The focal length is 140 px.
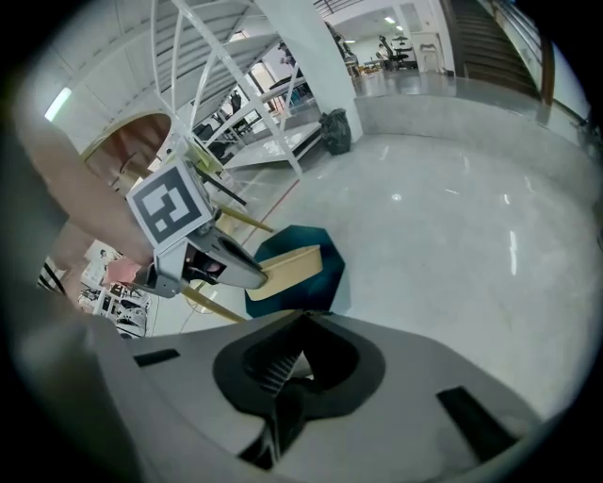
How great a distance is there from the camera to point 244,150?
2108 mm

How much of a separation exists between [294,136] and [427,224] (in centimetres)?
128.1

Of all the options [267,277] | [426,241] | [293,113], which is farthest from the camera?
[293,113]

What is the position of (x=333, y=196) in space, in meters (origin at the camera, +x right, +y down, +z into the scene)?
(0.176, -0.235, 0.790)

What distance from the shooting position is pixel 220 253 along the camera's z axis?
15.1 centimetres

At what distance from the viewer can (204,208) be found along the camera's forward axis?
0.346ft

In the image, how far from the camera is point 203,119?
5.459 ft

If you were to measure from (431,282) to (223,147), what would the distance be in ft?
12.573

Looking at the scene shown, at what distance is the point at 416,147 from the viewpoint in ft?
2.244

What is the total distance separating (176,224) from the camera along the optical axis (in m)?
0.096

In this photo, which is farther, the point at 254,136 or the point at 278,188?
the point at 254,136

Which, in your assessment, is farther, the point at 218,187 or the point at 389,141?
the point at 218,187

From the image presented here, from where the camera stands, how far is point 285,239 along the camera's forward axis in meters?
0.356

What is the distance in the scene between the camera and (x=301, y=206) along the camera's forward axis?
871mm

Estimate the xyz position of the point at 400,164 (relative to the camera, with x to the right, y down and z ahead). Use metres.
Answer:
(0.576, -0.427, 0.679)

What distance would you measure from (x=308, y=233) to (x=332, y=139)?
0.936 m

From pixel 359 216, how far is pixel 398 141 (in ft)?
2.423

